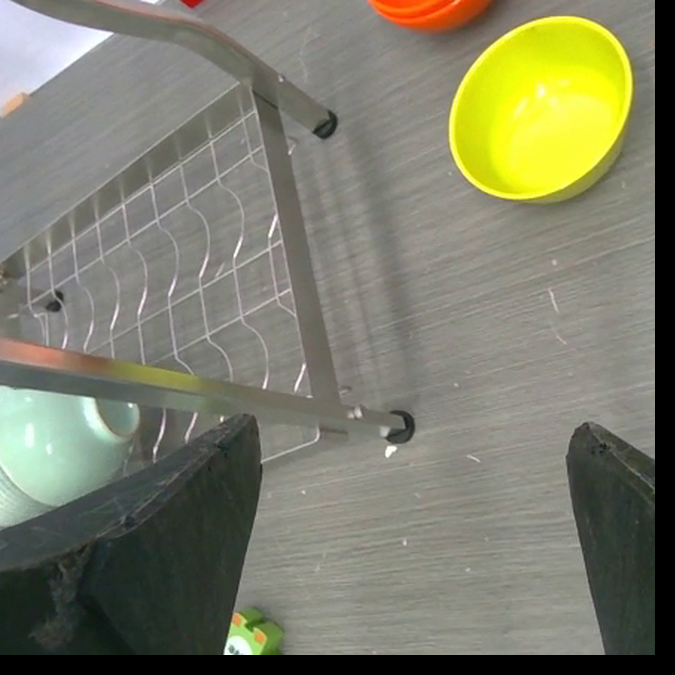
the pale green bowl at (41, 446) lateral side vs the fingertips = Left.
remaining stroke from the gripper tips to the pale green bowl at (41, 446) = 162 mm.
